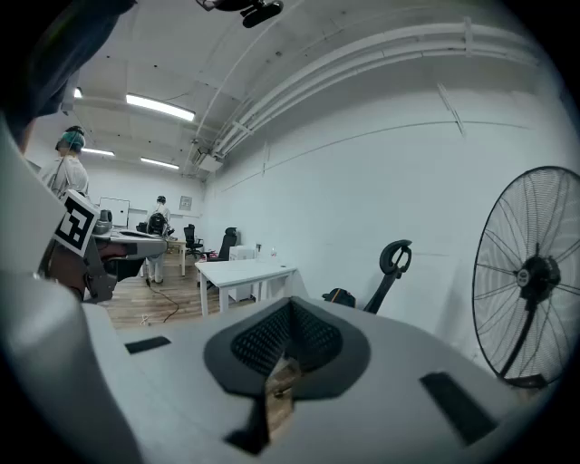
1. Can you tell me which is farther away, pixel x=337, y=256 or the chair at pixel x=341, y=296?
Pixel x=337, y=256, I'd say.
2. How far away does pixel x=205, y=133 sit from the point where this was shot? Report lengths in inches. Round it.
104in from the camera.
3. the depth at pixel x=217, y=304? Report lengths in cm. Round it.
Roughly 173cm.
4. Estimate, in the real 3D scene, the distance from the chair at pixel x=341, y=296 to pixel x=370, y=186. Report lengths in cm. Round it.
About 95cm apart.
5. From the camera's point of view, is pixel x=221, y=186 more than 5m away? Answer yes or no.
no
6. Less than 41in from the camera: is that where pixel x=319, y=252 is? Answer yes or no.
no
